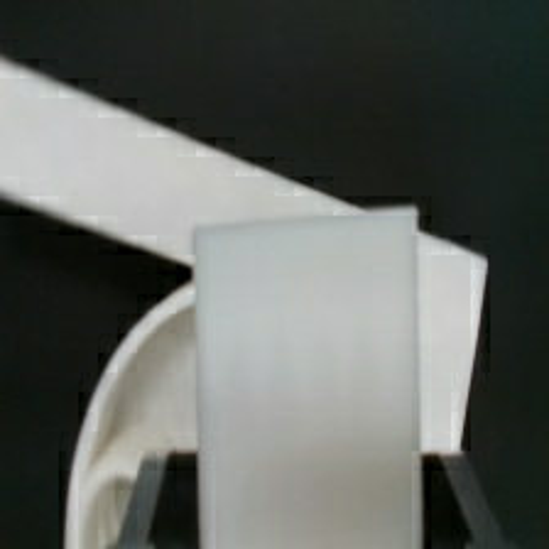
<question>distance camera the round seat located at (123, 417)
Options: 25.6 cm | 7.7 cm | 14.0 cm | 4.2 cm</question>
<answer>14.0 cm</answer>
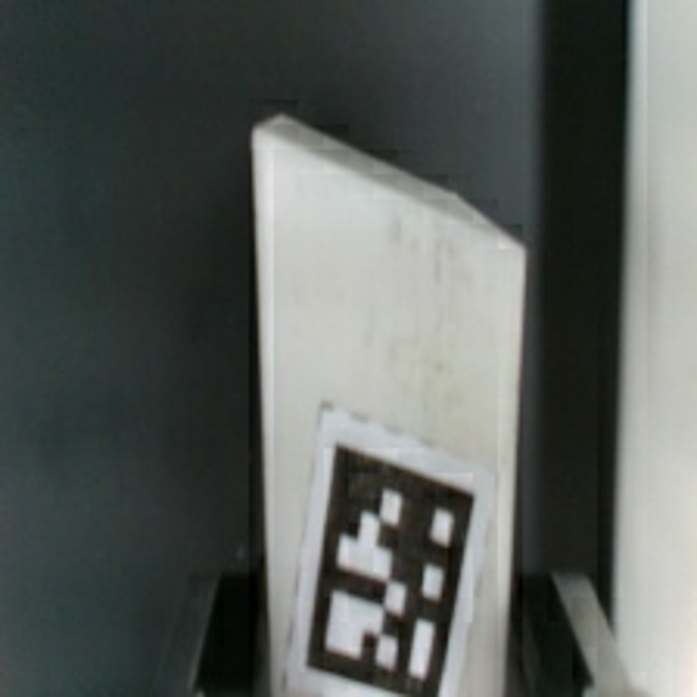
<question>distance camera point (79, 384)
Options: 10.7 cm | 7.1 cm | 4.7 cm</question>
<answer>10.7 cm</answer>
